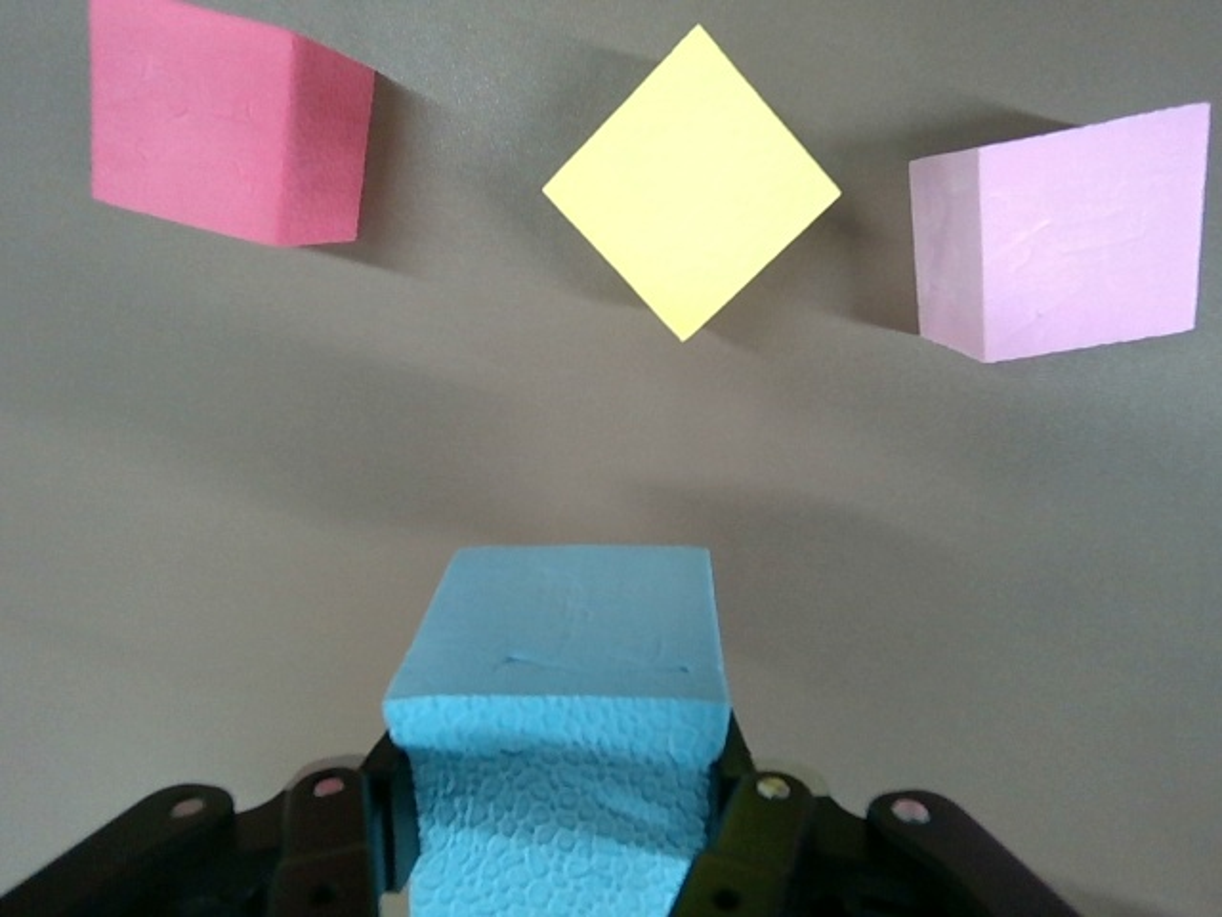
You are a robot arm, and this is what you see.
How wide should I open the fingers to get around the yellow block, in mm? ~60 mm.
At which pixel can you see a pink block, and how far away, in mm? (1060, 234), 209 mm
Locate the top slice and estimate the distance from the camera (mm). Not in the image.
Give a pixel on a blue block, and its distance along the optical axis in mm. (554, 747), 125 mm
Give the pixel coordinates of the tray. Not in this picture.
